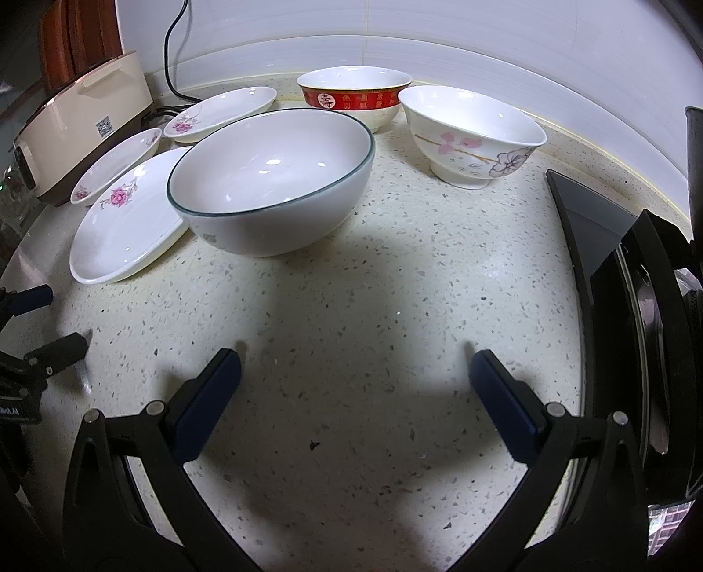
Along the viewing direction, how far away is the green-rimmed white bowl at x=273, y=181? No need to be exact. 18 cm.
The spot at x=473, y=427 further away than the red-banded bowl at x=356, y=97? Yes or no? No.
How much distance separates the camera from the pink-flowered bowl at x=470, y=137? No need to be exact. 13 cm.
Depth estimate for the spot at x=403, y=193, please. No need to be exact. 19 cm.
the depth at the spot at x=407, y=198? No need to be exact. 18 cm.
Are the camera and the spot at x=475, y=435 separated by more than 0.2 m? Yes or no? No.
